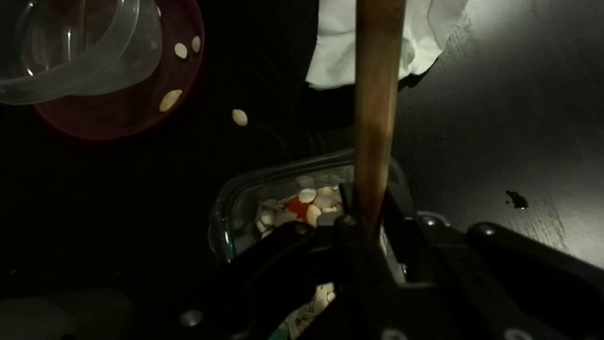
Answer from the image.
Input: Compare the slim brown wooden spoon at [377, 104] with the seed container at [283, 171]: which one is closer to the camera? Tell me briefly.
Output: The slim brown wooden spoon sits closer.
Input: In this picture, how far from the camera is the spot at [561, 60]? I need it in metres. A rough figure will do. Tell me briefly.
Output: 0.30 m or so.
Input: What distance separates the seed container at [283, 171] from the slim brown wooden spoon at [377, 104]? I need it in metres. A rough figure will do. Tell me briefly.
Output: I'd say 0.14 m.
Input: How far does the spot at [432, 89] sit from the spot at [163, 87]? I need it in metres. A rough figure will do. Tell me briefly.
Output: That's roughly 0.26 m.
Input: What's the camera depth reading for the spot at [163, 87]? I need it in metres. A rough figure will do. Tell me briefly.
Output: Roughly 0.34 m from the viewpoint.
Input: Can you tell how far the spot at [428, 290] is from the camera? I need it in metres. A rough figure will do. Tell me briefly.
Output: Approximately 0.09 m.
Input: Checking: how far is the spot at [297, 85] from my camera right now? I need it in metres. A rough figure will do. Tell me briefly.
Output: Its depth is about 0.33 m.
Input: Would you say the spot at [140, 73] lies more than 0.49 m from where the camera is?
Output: No.
